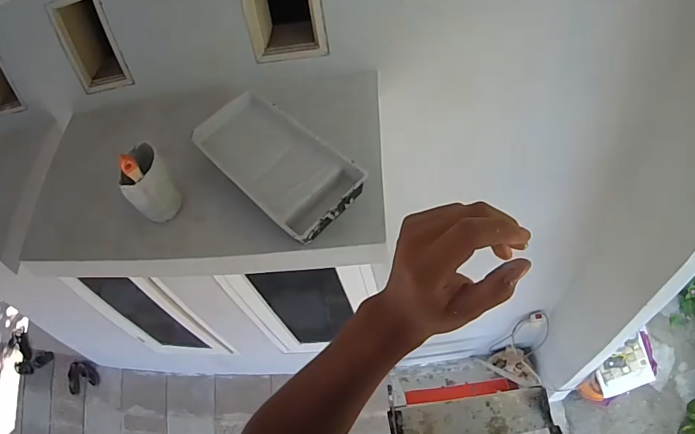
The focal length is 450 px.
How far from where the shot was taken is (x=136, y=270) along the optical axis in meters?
0.802

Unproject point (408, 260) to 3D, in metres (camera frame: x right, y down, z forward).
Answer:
(0.038, 0.028, 0.288)

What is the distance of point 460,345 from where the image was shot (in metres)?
2.688

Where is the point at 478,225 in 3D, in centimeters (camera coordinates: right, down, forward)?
(7.9, 0.6, 26.5)

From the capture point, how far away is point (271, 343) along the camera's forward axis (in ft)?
7.569

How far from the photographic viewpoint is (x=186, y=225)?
0.751m

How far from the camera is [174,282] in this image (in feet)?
5.823

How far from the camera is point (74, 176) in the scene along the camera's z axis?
0.895 metres

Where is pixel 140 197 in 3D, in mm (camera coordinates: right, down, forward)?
(-346, -19, 686)

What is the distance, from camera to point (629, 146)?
969 millimetres

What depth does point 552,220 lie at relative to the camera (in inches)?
54.97

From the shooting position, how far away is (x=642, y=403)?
7.294ft
